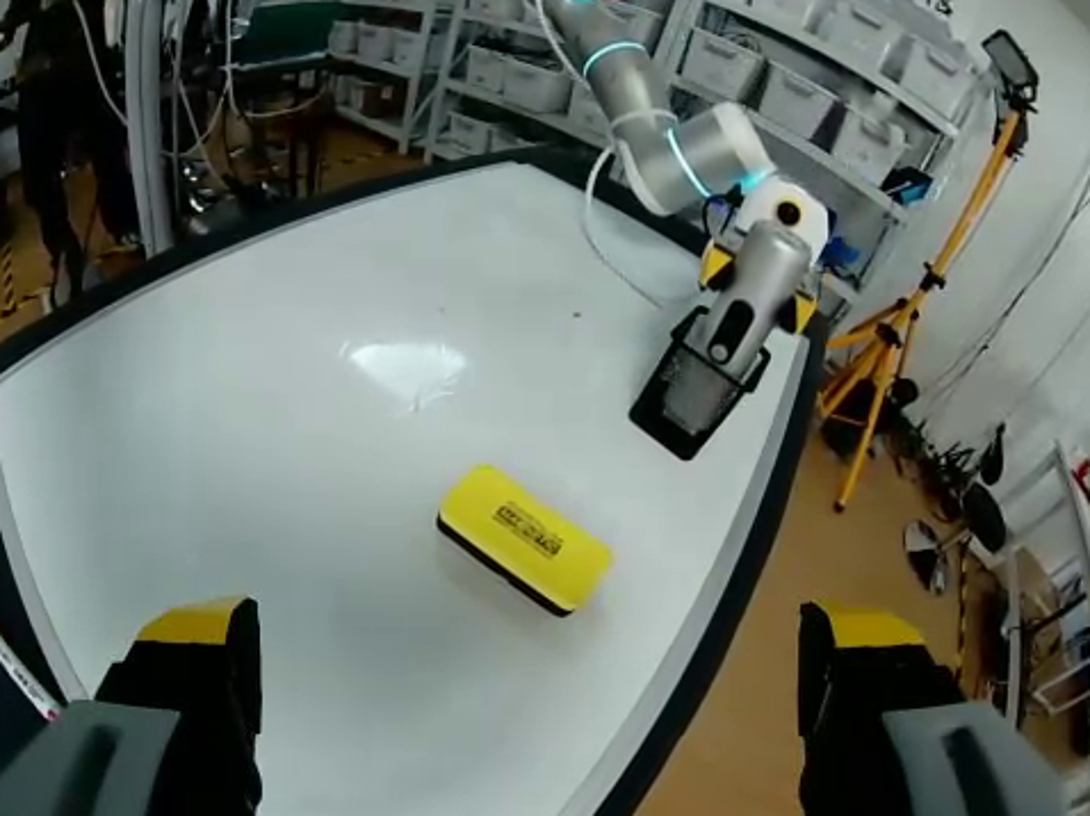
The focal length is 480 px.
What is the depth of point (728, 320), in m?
0.323
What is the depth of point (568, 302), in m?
0.524
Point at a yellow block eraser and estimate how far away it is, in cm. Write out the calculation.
Pixel: (550, 559)
Edges: (452, 490), (594, 590)
Size in pixels = √((594 - 452)² + (590 - 490)²) = 174 px
Physical size ≈ 10.9 cm
Depth = focal length · physical size / size in pixels = 480 · 10.9 / 174 = 30.1 cm
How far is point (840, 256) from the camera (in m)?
1.610
